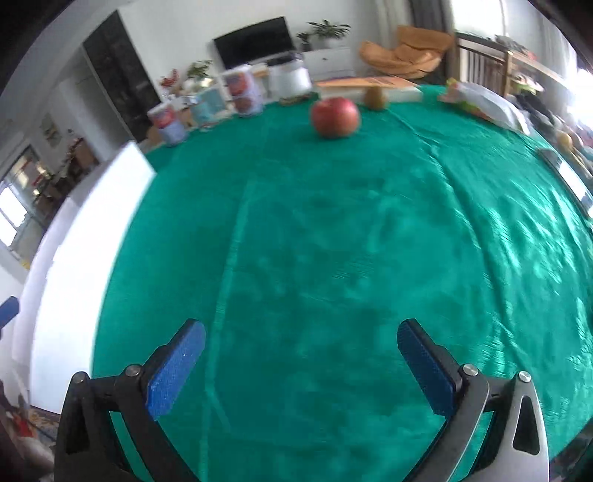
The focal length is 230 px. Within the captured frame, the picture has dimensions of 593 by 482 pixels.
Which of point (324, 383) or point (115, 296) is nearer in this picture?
point (324, 383)

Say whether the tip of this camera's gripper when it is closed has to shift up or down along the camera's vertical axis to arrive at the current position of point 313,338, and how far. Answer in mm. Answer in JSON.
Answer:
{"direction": "down", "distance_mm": 24}

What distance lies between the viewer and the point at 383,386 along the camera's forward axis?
0.13m

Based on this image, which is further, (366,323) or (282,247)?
(282,247)

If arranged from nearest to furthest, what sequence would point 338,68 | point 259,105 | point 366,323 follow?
point 366,323, point 259,105, point 338,68

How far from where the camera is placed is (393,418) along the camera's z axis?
11.3 centimetres

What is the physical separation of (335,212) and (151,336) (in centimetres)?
22.9

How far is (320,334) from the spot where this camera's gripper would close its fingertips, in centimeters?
3.9

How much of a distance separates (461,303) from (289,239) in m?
0.16

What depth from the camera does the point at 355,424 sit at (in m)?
0.12

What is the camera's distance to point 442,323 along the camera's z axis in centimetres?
13.9

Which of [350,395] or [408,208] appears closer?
[350,395]

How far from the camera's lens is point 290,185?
25.9cm

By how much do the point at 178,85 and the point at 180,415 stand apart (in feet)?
11.03

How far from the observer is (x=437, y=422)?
10.1cm

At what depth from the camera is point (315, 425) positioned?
0.12 m

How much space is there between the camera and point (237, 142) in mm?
372

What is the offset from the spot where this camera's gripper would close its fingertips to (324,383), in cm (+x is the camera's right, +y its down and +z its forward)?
(1.5, 5.1, 0.9)

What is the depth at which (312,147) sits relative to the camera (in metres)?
0.30

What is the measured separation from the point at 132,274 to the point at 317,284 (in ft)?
0.82

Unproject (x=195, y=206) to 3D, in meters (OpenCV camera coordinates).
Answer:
(-0.144, -0.067, 0.287)

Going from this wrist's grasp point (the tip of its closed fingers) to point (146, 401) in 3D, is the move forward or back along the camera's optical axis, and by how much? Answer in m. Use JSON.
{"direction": "back", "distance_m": 0.079}

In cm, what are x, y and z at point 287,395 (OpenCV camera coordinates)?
(-0.9, 9.8, 13.9)

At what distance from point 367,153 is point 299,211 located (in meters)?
0.13

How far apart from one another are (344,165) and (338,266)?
0.14 metres

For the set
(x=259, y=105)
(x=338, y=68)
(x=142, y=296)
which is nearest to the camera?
(x=142, y=296)

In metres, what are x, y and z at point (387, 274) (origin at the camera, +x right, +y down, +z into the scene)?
(0.069, 0.015, 0.172)
